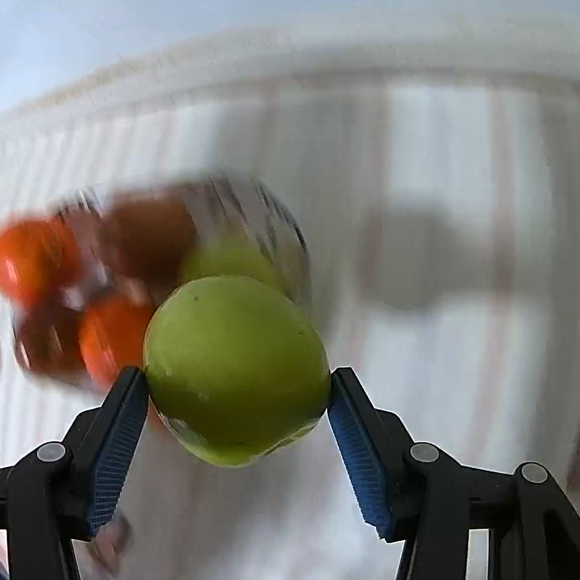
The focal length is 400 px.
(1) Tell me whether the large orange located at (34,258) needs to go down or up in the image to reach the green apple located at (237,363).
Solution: Down.
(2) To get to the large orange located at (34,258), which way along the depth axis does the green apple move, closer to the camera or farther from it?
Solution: Farther.
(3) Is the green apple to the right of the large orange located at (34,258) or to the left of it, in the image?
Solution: Right.
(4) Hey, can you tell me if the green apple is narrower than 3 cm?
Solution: No.
